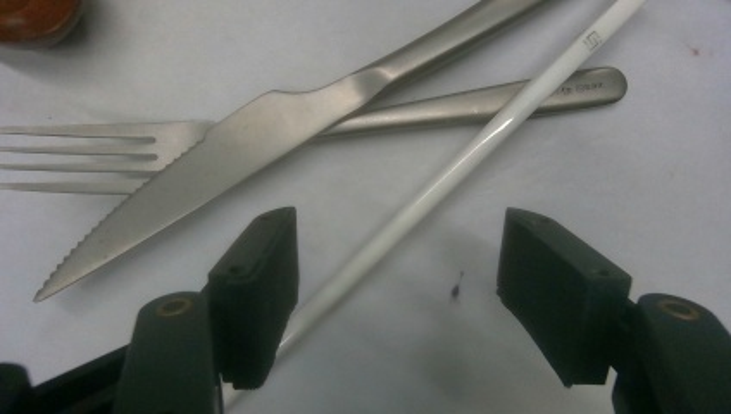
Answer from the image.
The knife seen at 224,150: less than 60 mm from camera? Answer in JSON.
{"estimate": false}
Quick sanity check: the white chopstick seen at 449,176 more than 300 mm out from the camera? Answer in JSON.
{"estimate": false}
From where this photo was taken, how far away is the spot at pixel 300,250? In millimetres, please. Answer in JSON.
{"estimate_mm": 124}
From the camera's point of view, is the spot at pixel 426,78 more than 300 mm away? Answer in JSON.
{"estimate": false}
